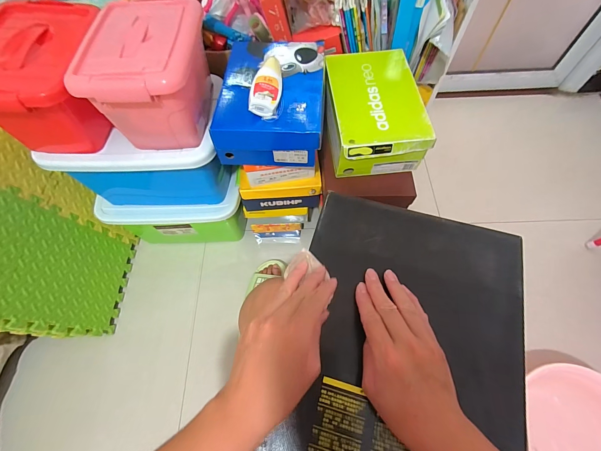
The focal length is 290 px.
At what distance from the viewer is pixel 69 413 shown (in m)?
0.923

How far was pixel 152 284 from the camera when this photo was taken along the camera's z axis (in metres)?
1.096

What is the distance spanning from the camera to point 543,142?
51.70 inches

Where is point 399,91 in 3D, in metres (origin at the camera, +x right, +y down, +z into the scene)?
(0.223, -0.302, 0.653)

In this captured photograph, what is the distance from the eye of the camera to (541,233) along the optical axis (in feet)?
3.481

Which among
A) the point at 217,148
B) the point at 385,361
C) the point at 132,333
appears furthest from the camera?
the point at 132,333

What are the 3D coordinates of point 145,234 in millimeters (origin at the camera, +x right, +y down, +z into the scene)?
(-535, 31, 1002)

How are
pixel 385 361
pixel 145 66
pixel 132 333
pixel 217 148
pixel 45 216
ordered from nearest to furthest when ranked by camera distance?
pixel 385 361
pixel 145 66
pixel 217 148
pixel 45 216
pixel 132 333

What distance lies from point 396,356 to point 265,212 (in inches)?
24.63

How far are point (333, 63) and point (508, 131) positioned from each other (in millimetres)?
1121

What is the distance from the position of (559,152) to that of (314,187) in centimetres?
125.7

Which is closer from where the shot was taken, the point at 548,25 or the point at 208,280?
the point at 208,280

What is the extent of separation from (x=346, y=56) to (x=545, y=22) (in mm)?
1241

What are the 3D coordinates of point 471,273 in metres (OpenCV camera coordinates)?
(0.188, 0.053, 0.319)

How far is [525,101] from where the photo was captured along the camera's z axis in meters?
1.326

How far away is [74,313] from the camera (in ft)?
2.550

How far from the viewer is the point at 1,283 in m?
0.645

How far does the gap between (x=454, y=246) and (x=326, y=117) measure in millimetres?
498

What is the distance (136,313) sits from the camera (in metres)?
1.063

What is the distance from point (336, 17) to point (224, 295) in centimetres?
84.0

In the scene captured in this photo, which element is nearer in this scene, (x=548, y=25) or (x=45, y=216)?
(x=45, y=216)

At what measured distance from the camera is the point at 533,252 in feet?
3.481
